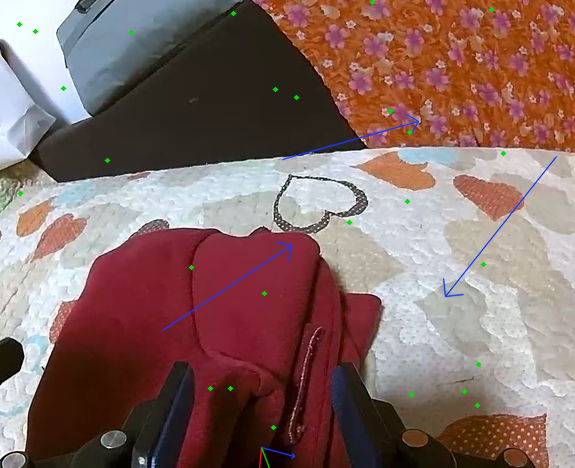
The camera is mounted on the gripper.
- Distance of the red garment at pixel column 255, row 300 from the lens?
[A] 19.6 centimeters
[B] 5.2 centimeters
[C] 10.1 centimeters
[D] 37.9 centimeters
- A
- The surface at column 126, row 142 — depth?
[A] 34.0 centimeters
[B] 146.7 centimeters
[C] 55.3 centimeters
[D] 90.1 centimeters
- C
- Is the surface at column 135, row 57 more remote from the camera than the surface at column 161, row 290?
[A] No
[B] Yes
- B
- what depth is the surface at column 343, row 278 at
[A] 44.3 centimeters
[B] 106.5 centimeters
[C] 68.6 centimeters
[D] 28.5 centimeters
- D
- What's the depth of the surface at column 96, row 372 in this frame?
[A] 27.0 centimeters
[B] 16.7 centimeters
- B
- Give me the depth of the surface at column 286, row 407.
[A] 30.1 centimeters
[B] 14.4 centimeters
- B
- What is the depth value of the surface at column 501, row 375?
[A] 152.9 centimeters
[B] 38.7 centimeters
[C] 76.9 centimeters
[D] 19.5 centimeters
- D
